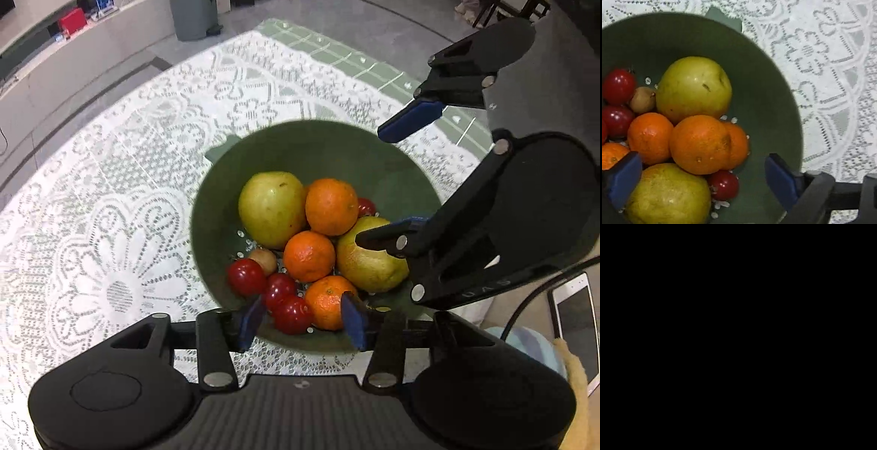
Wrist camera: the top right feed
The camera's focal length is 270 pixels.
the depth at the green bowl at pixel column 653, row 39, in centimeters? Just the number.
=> 22.6
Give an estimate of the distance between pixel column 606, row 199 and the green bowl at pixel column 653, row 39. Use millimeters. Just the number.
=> 179
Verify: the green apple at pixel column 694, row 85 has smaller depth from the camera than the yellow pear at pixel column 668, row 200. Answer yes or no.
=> no
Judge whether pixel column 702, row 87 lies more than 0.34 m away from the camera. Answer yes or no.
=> no
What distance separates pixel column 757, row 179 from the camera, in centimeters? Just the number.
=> 23.5
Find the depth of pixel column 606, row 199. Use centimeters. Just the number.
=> 7.5
